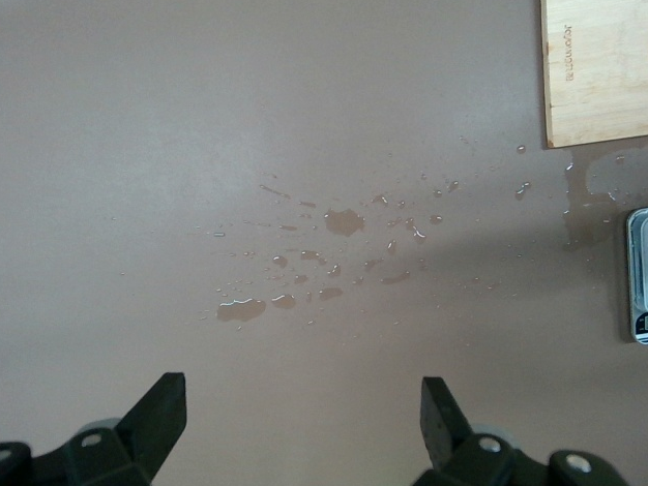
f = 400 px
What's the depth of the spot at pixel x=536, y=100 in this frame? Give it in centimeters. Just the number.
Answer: 54.6
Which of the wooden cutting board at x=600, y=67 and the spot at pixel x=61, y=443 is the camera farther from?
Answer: spot at pixel x=61, y=443
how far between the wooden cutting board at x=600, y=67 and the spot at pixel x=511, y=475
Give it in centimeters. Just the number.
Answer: 61.0
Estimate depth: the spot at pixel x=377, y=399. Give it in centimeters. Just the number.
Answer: 61.8
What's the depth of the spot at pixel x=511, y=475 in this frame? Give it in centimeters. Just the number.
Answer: 9.7
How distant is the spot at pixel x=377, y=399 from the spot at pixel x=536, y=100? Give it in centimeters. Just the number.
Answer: 49.3
